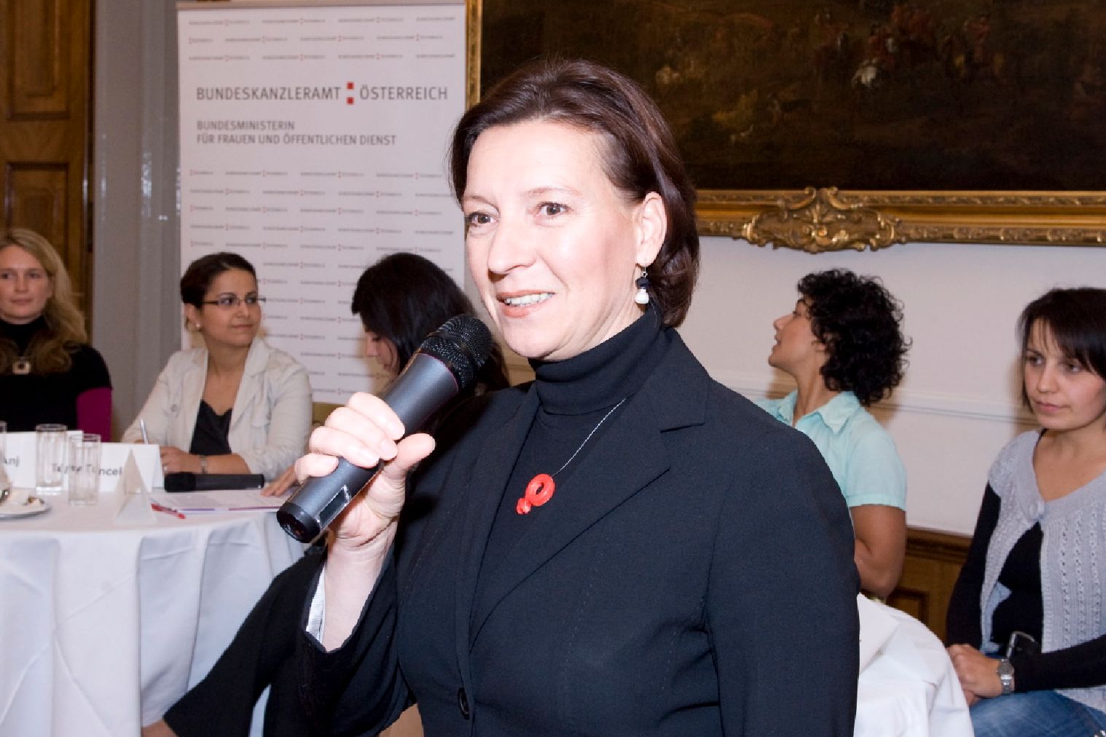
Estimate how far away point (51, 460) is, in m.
3.453
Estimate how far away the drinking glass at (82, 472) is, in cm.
334.2
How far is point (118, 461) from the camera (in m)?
3.516
